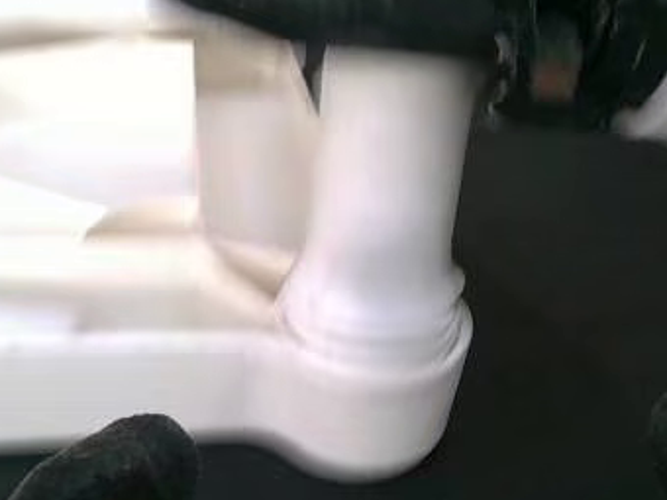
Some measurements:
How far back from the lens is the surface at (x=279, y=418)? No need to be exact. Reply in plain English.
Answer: 23 cm or so.
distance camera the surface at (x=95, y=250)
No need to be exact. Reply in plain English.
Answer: 25 cm.
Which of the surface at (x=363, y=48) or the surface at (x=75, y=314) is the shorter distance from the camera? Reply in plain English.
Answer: That's the surface at (x=363, y=48).
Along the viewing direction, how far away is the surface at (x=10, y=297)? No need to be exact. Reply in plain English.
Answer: I'd estimate 22 cm.
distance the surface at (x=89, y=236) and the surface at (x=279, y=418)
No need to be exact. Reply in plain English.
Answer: Looks like 8 cm.
